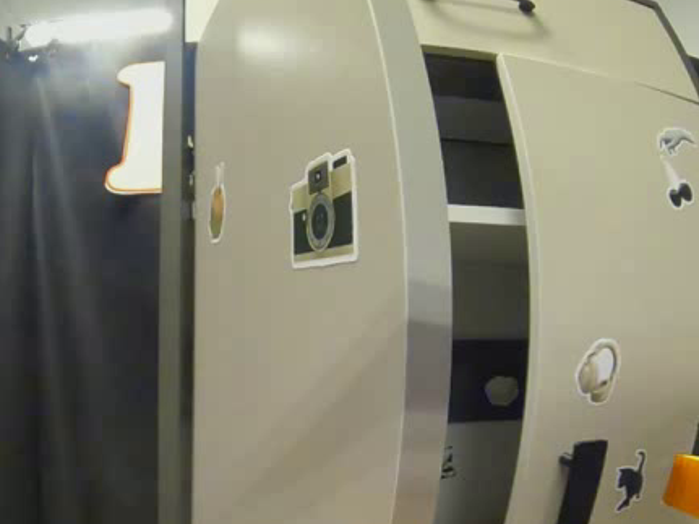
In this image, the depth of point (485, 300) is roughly 69.2 cm.
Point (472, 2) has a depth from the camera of 42.5 cm.
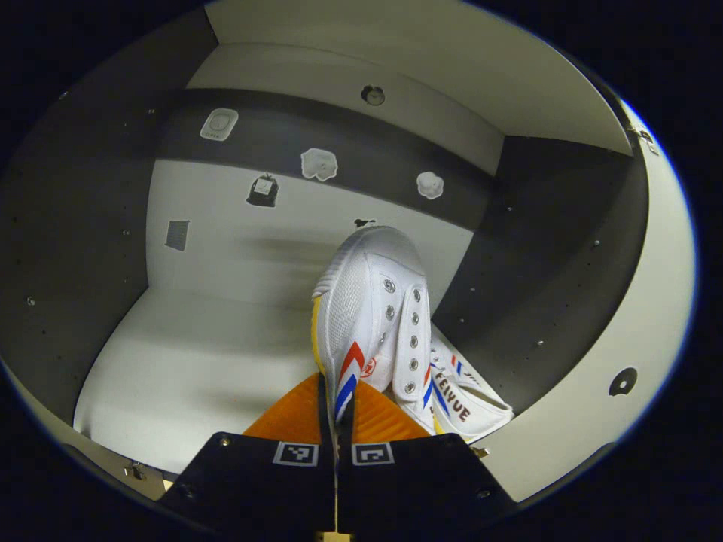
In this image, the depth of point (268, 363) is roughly 24.2 cm.
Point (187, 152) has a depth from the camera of 19.3 cm.
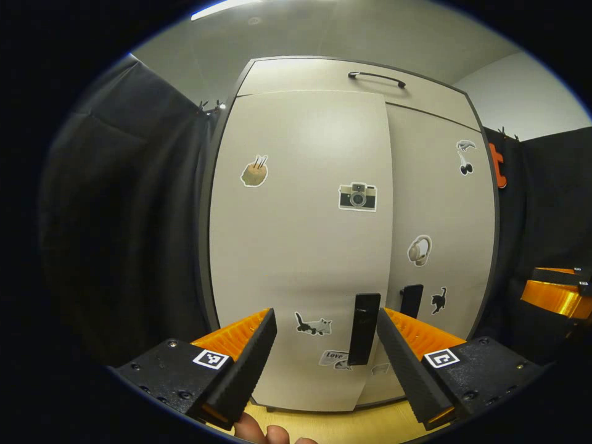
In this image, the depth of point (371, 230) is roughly 21.5 cm.
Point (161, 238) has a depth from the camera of 60.3 cm.
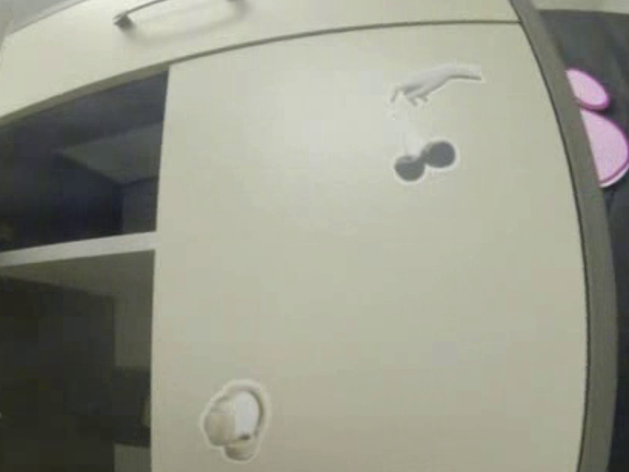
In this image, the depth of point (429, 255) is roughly 25.3 cm.
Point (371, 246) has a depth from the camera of 26.5 cm.
